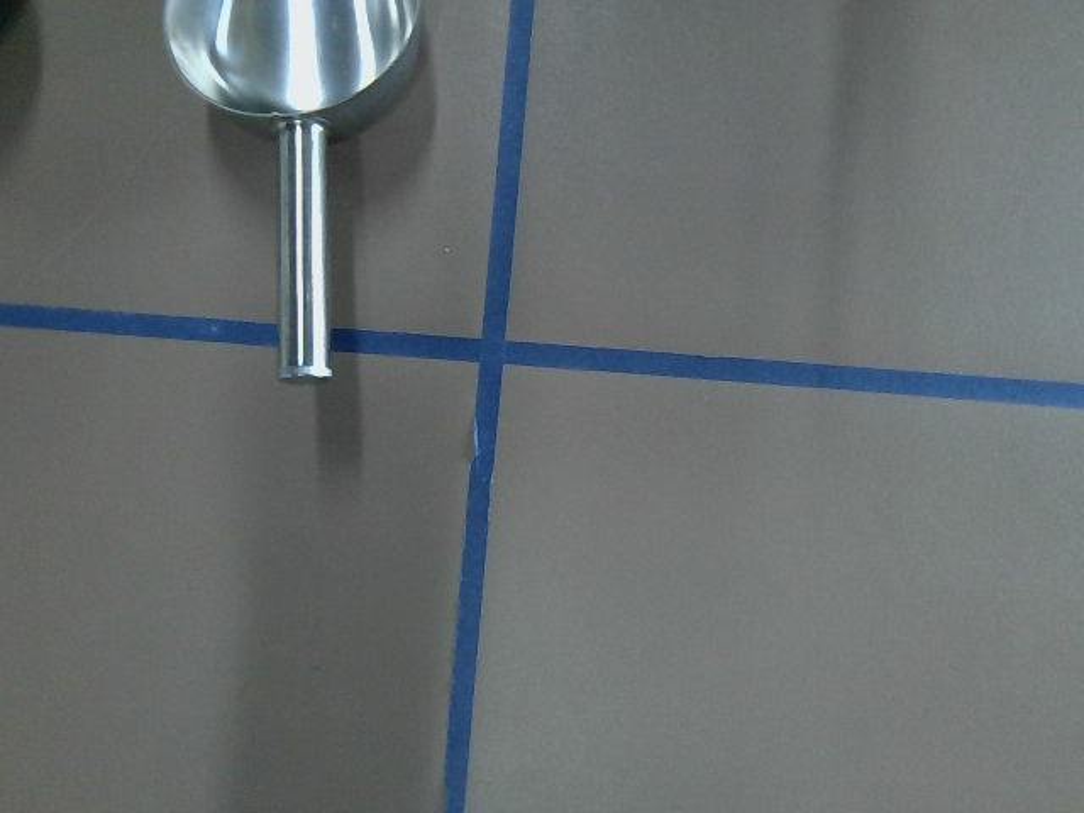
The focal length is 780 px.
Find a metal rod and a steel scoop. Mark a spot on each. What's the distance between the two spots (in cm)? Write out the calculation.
Metal rod: pixel (302, 139), depth: about 28.6 cm
Steel scoop: pixel (307, 71), depth: about 30.5 cm
Offset in the image plane: about 3.3 cm
Depth offset = 30.5 - 28.6 = 1.9 cm
Total distance = sqrt(offset in the image plane^2 + depth offset^2) = sqrt(3.3^2 + 1.9^2) = 3.8 cm
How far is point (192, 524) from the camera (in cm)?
33.1
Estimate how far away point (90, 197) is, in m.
0.334
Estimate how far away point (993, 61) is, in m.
0.323
